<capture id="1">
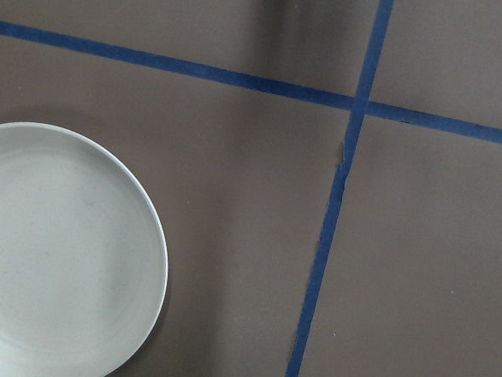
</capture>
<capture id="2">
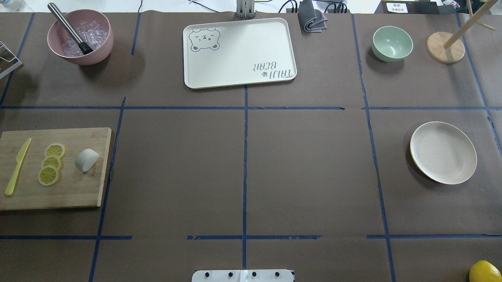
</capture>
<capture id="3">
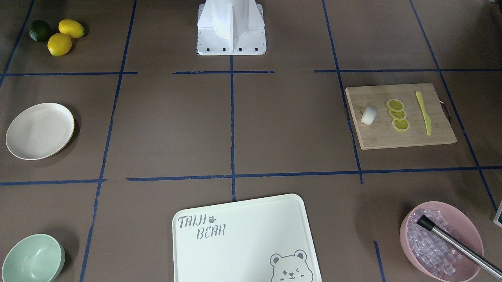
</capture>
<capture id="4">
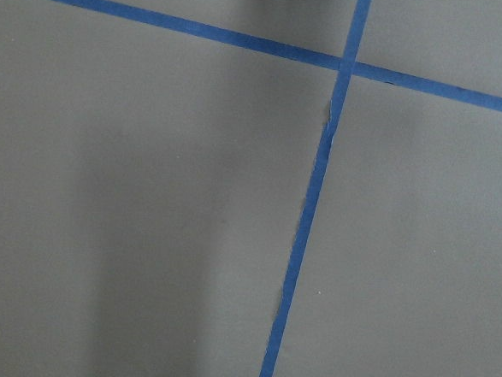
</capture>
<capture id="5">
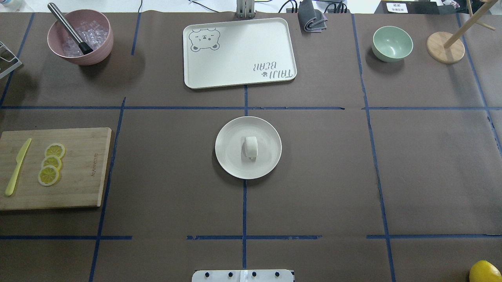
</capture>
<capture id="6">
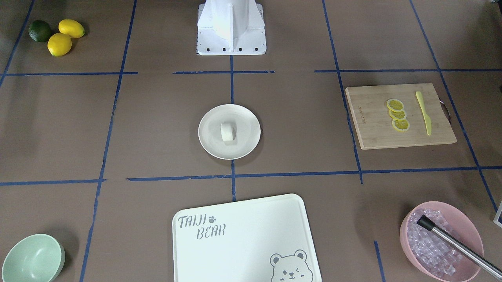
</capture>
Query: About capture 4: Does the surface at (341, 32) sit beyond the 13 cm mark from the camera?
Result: yes
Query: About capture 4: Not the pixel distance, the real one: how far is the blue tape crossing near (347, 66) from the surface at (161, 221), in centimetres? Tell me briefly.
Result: roughly 19.0 cm
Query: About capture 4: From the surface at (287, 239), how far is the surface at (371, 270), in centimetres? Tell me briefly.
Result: Straight line: 7.1 cm.
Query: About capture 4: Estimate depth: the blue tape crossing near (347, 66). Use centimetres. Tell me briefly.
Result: Somewhere near 30.4 cm.
